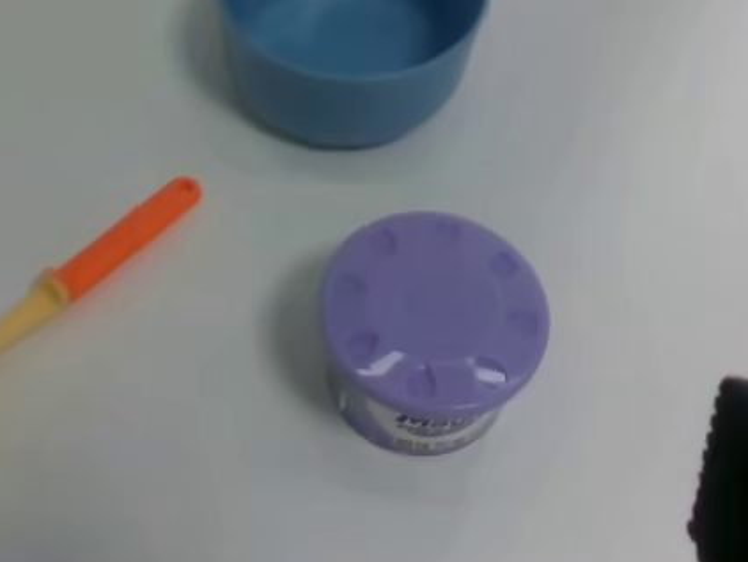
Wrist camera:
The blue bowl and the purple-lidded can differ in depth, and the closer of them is the purple-lidded can.
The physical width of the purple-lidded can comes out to 3 inches.
